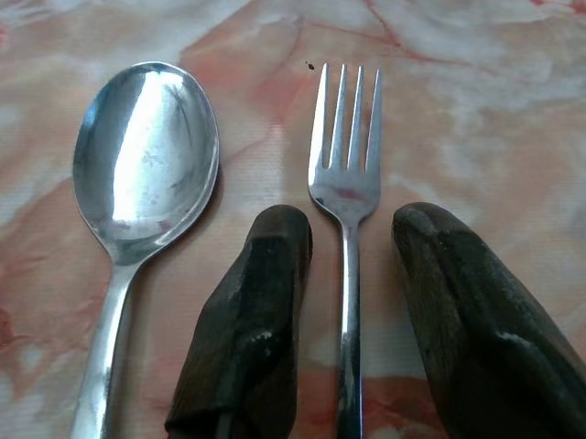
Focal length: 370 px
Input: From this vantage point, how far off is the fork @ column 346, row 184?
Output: approximately 11.7 centimeters
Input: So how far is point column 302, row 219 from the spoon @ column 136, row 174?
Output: approximately 4.7 centimeters
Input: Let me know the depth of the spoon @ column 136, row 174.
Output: approximately 9.9 centimeters
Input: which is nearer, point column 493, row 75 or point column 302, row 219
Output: point column 302, row 219
